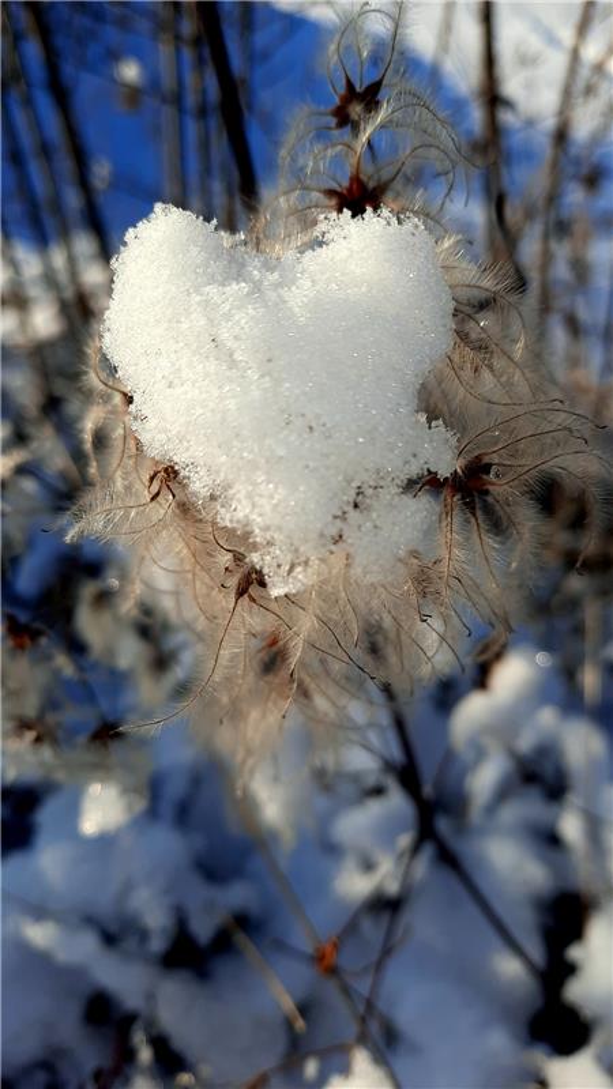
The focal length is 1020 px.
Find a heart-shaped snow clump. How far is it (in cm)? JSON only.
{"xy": [289, 383], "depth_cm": 15.1}
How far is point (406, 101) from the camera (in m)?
0.17
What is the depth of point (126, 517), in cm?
16.9
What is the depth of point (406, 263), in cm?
15.7
